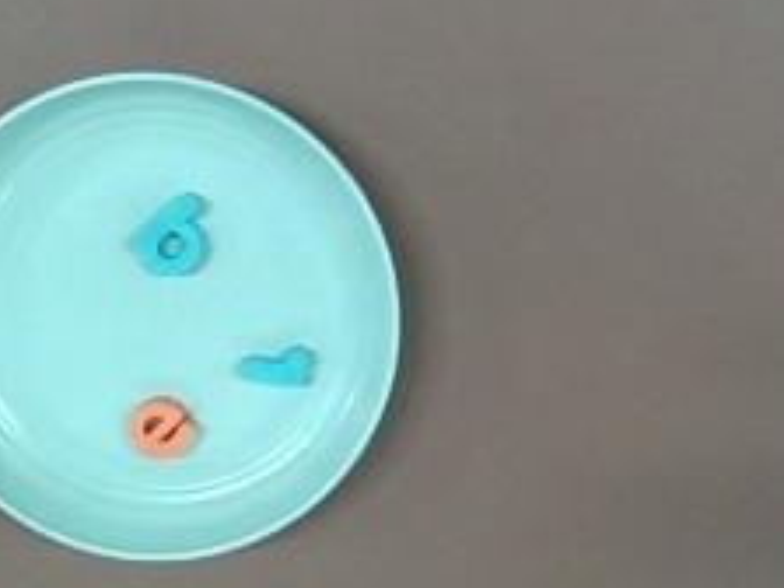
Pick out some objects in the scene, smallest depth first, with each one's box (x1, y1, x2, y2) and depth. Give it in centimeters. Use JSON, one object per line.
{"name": "blue plastic letter", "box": [130, 192, 210, 276], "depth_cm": 54.9}
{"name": "blue plastic letter", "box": [238, 346, 315, 388], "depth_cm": 55.4}

